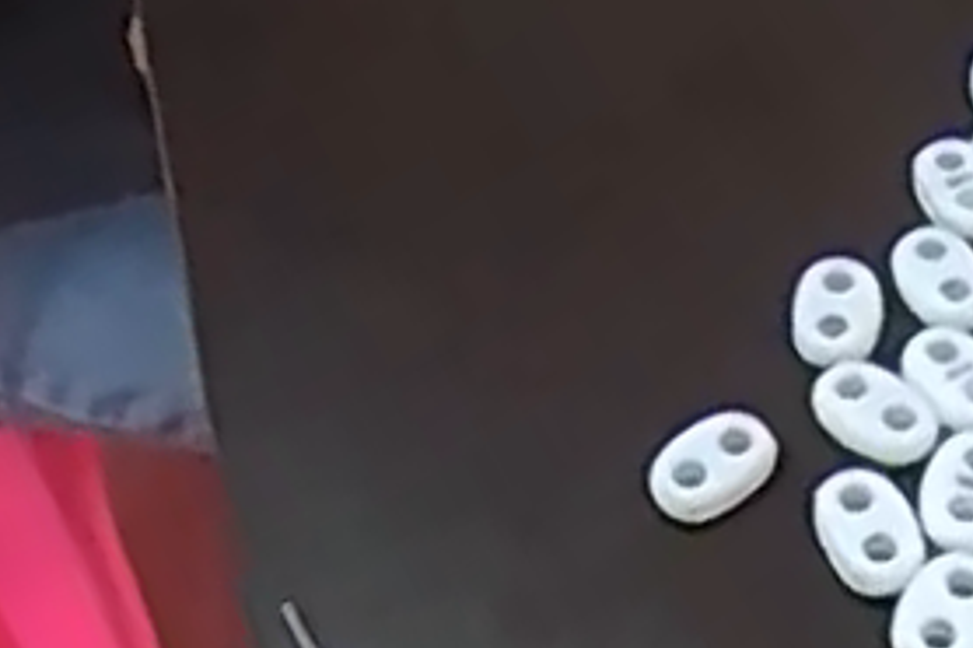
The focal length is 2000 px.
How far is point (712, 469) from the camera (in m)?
0.331
